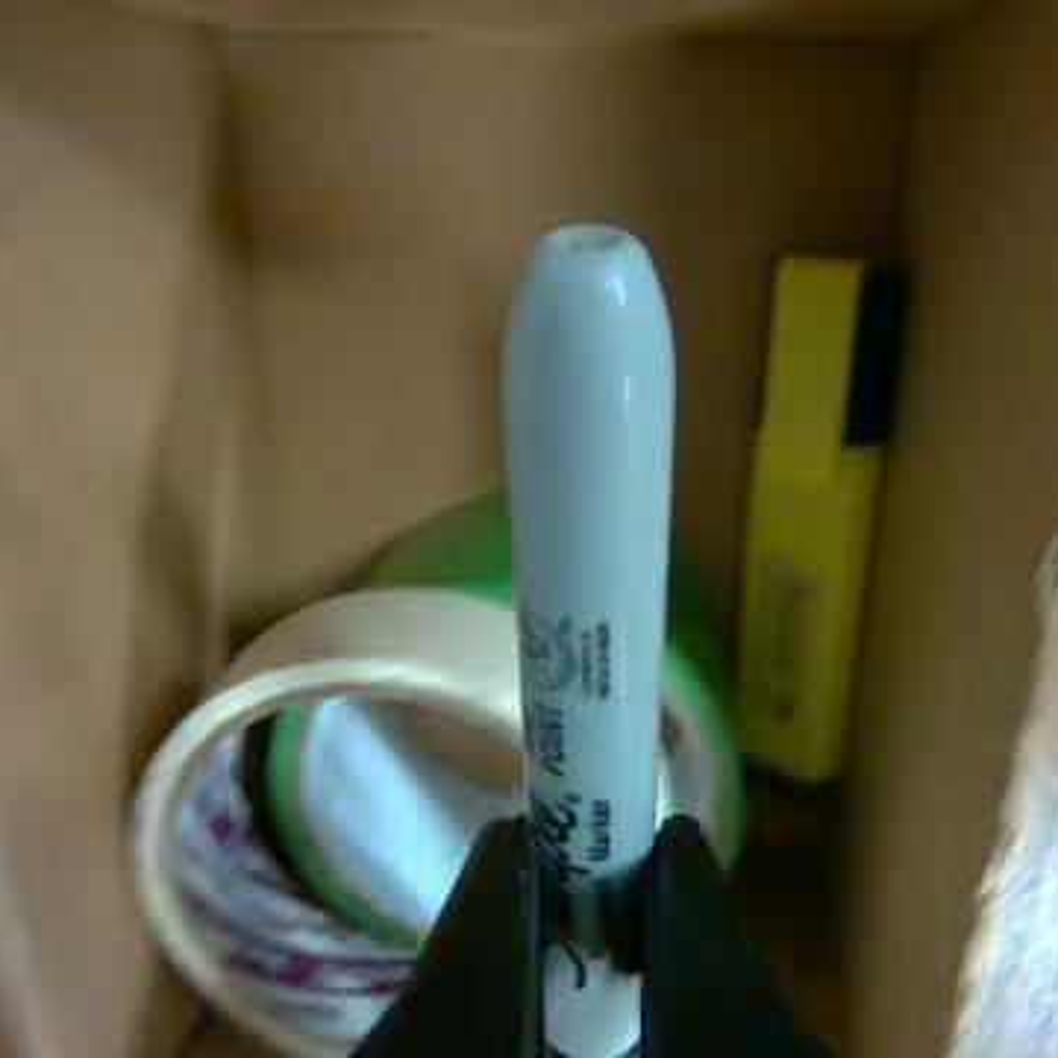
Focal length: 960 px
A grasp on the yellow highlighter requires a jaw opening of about 1 in.
